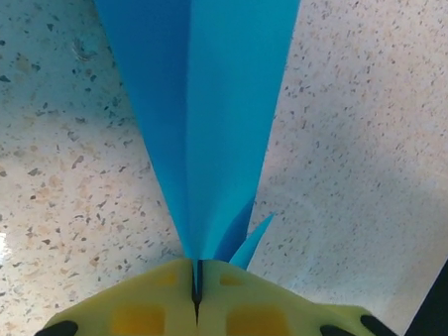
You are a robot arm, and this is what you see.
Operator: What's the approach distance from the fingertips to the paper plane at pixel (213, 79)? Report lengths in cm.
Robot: 6
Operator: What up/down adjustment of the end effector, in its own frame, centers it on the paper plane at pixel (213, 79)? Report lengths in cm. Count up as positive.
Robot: 3
